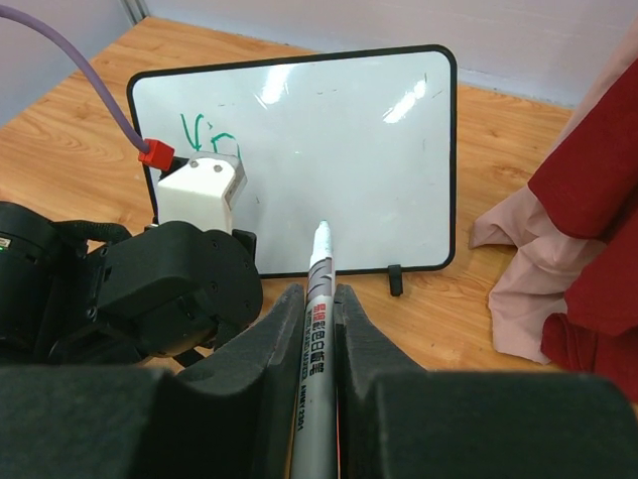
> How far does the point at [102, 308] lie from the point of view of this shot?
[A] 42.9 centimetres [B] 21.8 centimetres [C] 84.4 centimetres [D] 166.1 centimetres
B
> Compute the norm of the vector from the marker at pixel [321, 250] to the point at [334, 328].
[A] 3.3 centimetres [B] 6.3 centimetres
B
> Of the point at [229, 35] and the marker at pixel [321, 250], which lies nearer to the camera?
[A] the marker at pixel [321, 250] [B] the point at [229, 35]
A
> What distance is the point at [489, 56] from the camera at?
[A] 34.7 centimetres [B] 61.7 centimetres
B
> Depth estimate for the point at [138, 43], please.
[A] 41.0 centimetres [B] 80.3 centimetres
B
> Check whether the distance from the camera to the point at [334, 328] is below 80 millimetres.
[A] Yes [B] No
B
